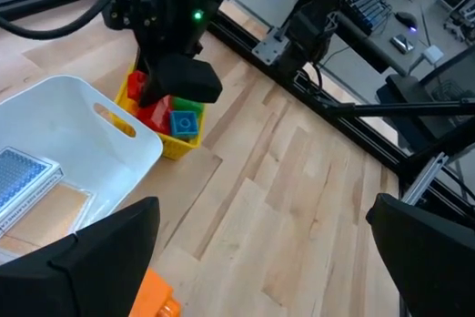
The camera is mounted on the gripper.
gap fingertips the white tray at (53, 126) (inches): 13.0
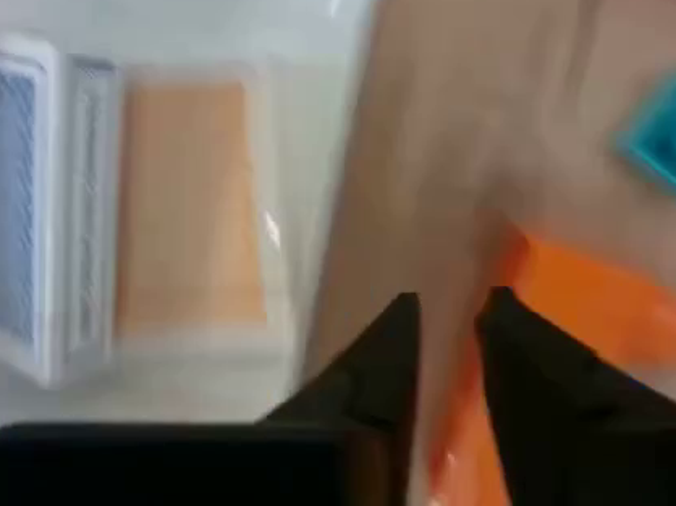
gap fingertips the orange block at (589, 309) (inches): 2.3
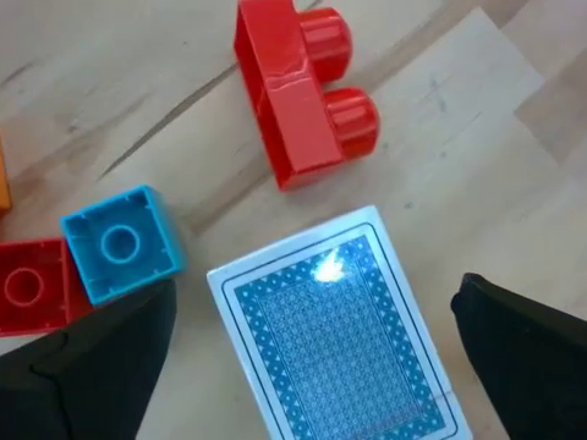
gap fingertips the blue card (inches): 1.4
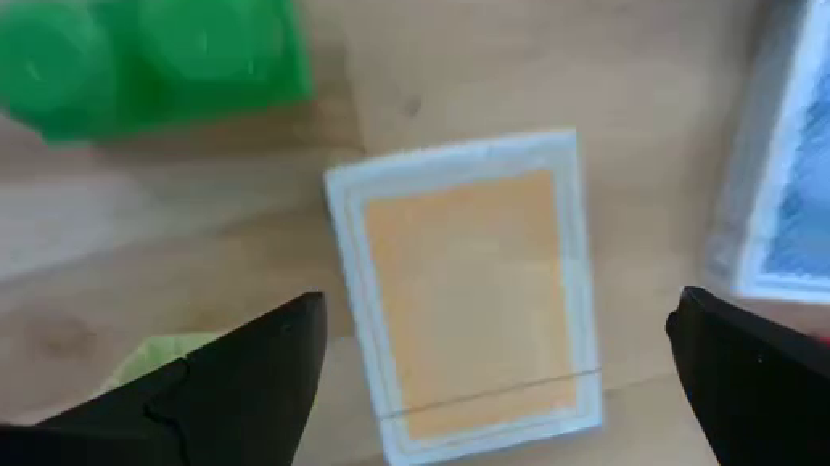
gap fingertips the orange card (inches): 1.3
